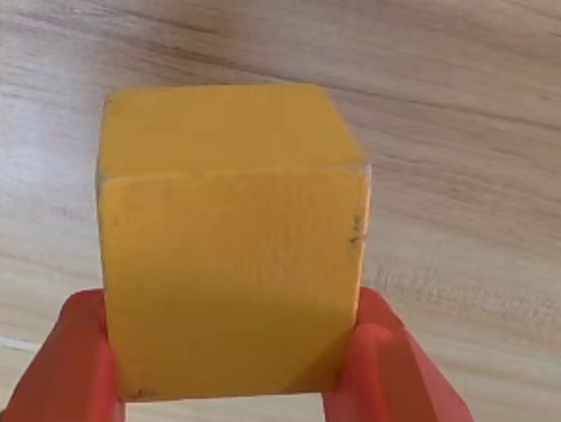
Can you tell if pixel <560, 134> is closer to the camera than the yellow cube at <229, 239>?
A. Yes
B. No
B. No
Give the depth of pixel <389, 413> relative to the camera.
A. 6.1 centimetres
B. 10.7 centimetres
B. 10.7 centimetres
Depth order question: does pixel <173, 6> come after pixel <515, 179> going away from the camera?
A. Yes
B. No
B. No
Would you say pixel <442, 80> or pixel <115, 297> is farther from the camera?
A. pixel <442, 80>
B. pixel <115, 297>
A. pixel <442, 80>
Estimate how far from the lens pixel <250, 2> is.
A. 37.2 centimetres
B. 20.2 centimetres
C. 11.0 centimetres
B. 20.2 centimetres
Using depth, how far is the yellow cube at <229, 239> from pixel <560, 134>?
A. 14.6 centimetres
B. 7.0 centimetres
A. 14.6 centimetres
